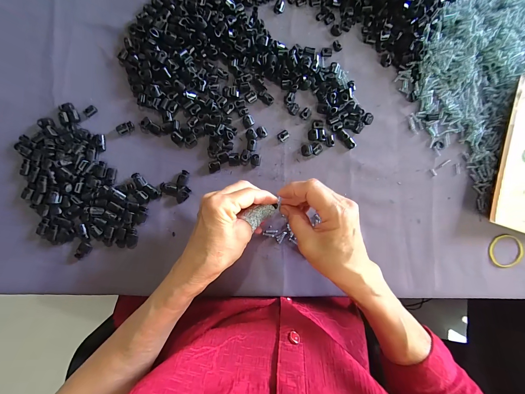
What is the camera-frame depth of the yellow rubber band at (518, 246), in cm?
33.6
